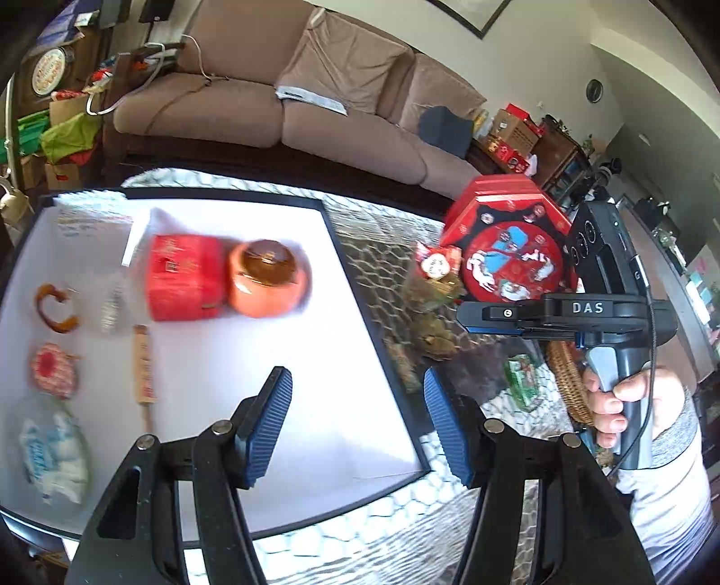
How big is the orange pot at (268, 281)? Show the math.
Actual size ≈ 7.9 cm
Edges: (267, 239), (268, 316)
Size in pixels = √((268 - 267)² + (316 - 239)²) = 77 px
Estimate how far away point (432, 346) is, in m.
0.394
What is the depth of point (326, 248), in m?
0.268
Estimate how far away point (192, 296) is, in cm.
21.9
